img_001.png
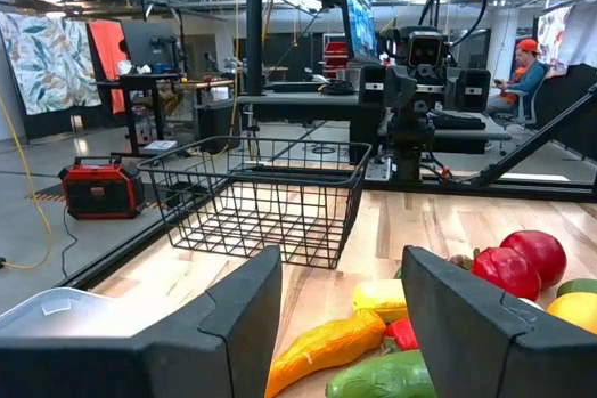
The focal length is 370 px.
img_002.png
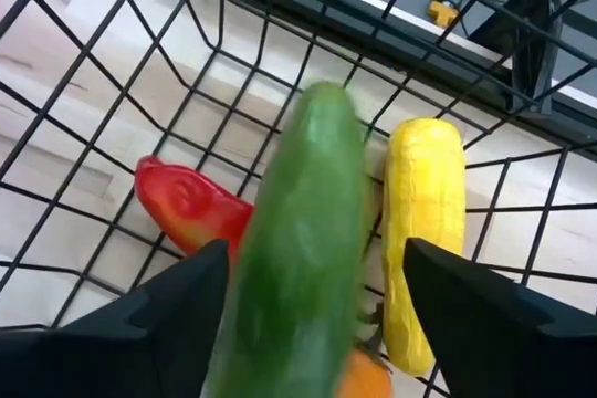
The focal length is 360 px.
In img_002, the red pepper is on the left.
